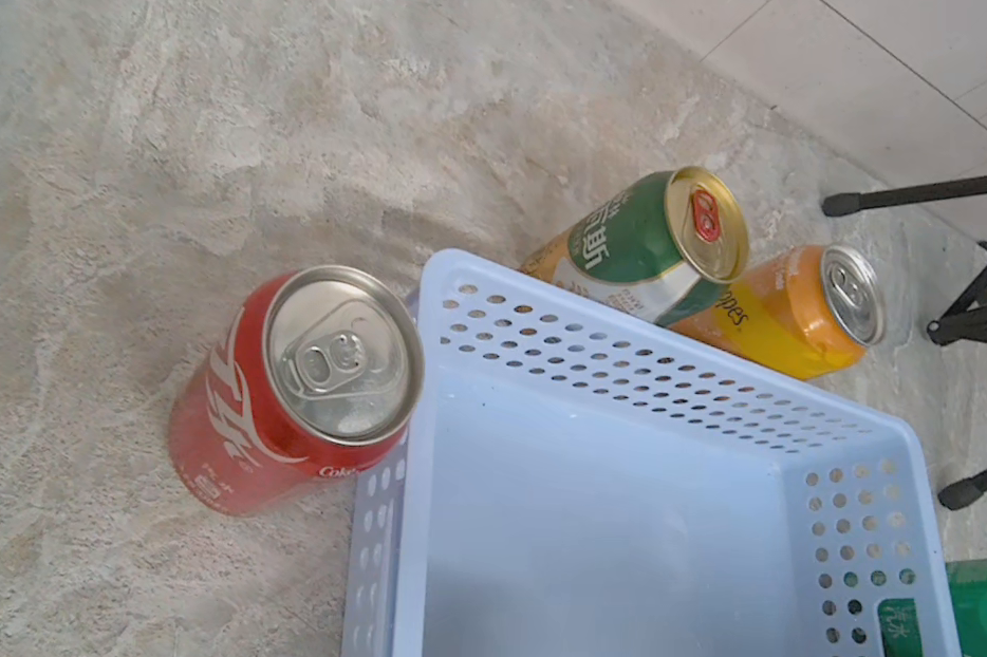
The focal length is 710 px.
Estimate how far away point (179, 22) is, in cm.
34.7
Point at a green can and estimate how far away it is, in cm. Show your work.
Pixel: (654, 254)
Endpoints: (607, 202), (686, 317)
Size in pixels = sqrt((686 - 607)^2 + (317 - 202)^2) = 140 px
Real size ≈ 6.1 cm
Depth = focal length * real size / size in pixels = 710 * 6.1 / 140 = 30.9 cm
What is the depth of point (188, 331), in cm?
30.6
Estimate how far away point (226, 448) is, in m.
0.228
